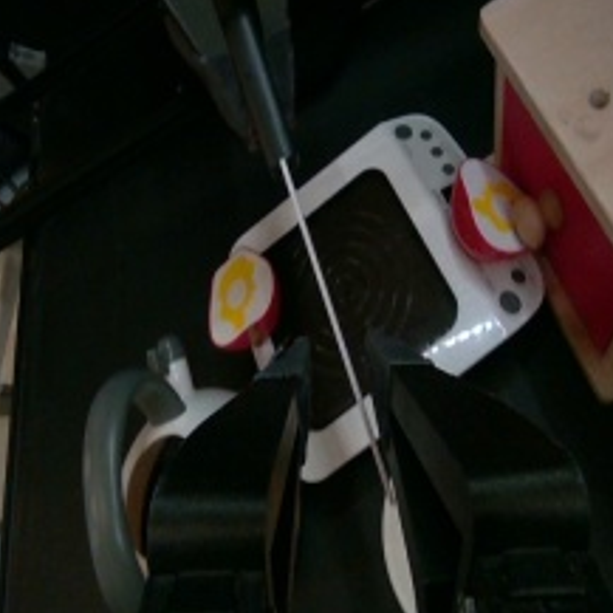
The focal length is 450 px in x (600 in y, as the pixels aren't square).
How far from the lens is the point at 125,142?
51.5cm

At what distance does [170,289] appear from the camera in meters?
0.43

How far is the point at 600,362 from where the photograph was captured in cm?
27.4

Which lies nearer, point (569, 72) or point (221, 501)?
point (221, 501)

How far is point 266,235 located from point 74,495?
0.24 meters

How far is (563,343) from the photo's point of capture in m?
0.30

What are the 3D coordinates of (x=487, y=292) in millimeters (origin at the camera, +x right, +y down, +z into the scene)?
(125, -7, 303)

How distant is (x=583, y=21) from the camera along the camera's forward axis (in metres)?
0.23

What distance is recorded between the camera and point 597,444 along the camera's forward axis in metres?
0.27

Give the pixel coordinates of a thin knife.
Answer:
(337,337)

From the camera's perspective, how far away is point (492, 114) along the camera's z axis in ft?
1.22

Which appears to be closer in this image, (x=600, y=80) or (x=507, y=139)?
(x=600, y=80)

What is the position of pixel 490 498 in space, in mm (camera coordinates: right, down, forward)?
(30, 24, 72)

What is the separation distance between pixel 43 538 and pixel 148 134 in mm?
325

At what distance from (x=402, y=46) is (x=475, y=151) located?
0.12 meters

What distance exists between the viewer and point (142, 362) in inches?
16.28

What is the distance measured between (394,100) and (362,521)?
0.920 ft

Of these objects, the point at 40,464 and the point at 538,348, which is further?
the point at 40,464
